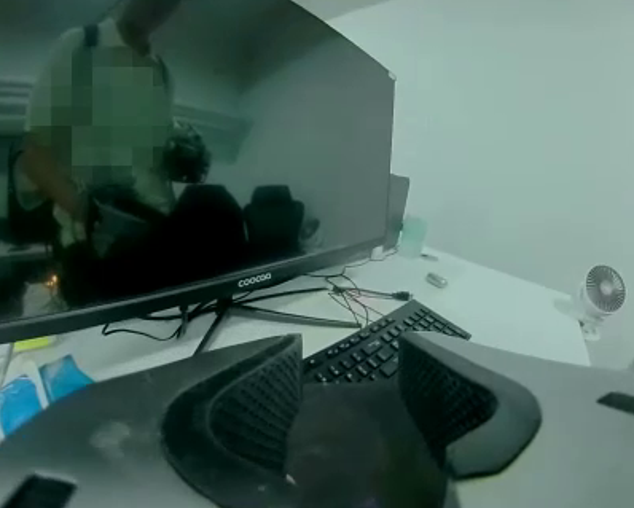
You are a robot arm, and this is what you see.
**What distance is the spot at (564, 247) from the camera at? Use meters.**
0.858 meters

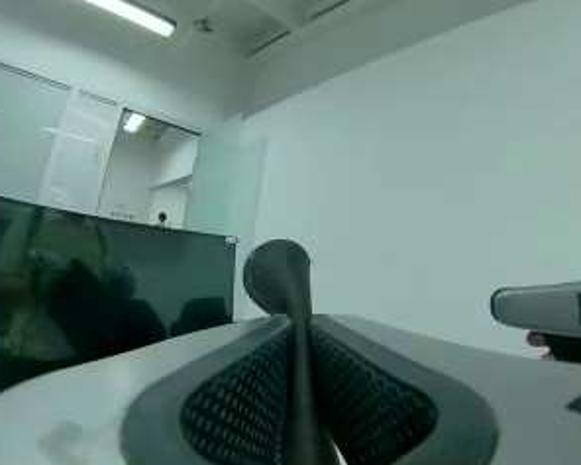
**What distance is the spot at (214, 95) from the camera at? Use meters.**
3.093 meters

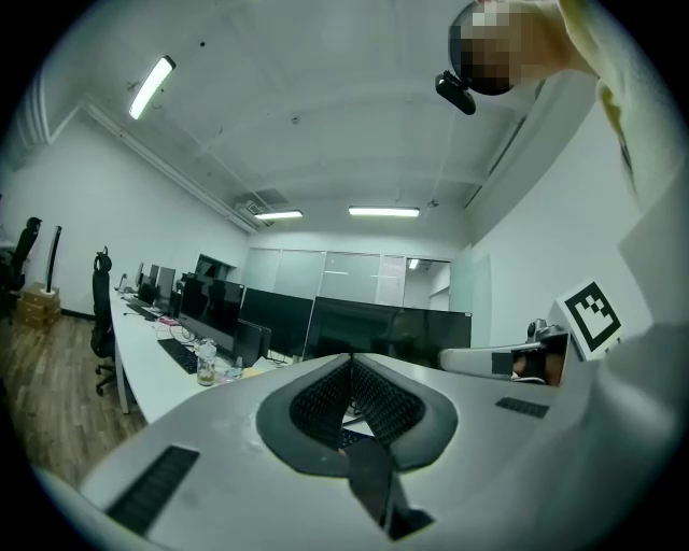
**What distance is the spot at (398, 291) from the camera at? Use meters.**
2.962 meters

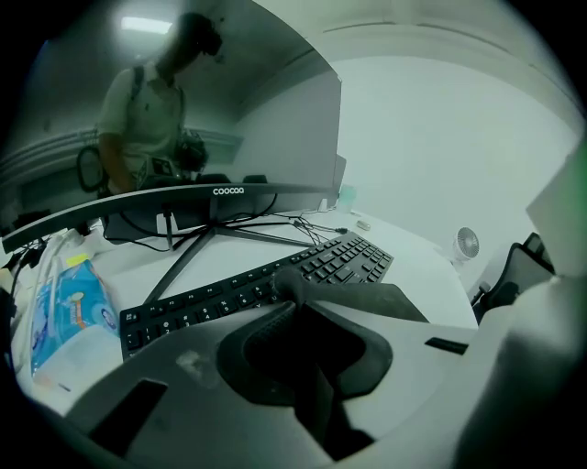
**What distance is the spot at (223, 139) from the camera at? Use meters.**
0.138 meters

